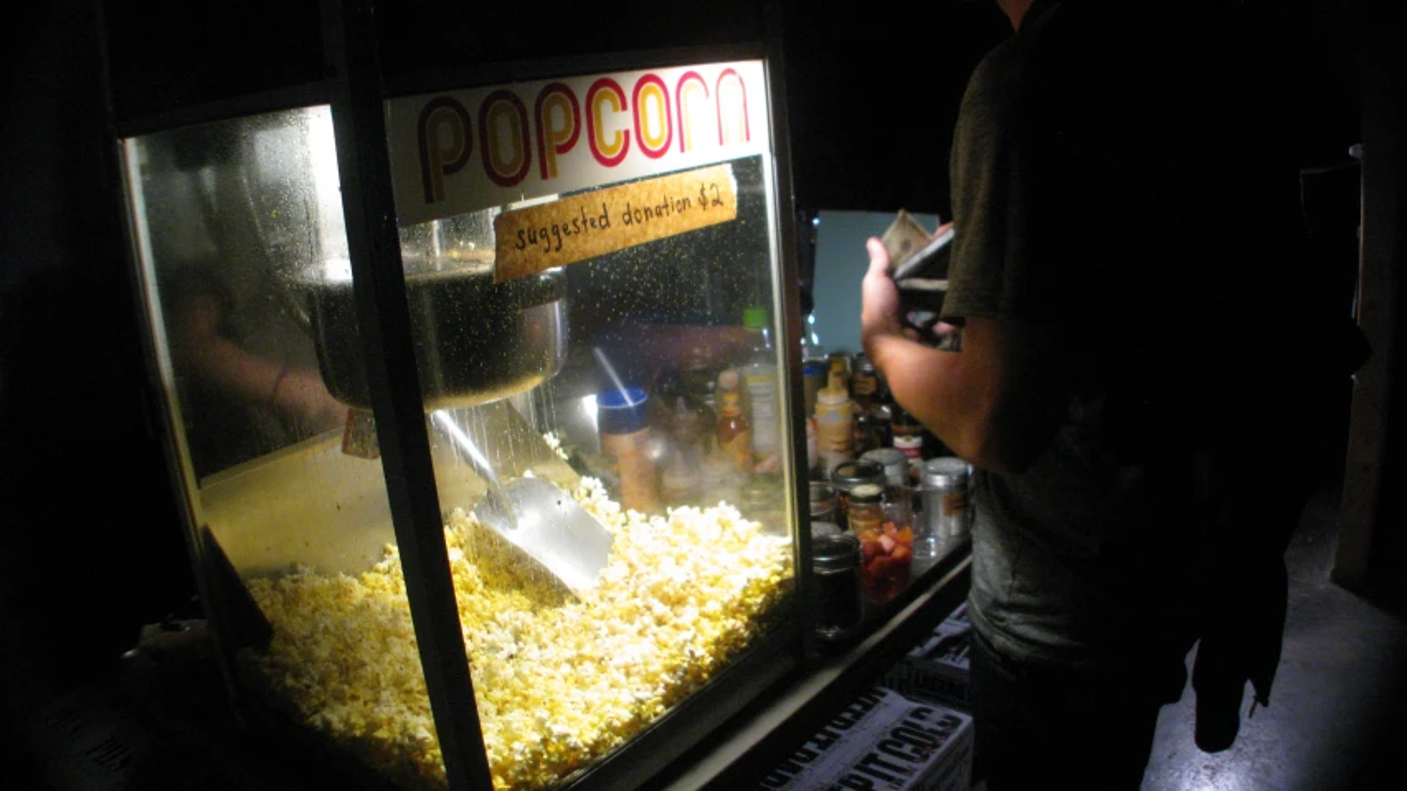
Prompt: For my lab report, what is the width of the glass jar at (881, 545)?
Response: 6.4 cm

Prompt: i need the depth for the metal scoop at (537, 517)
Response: 99.9 cm

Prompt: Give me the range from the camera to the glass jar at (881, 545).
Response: 117.0 cm

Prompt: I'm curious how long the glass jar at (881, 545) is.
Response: 14.1 cm

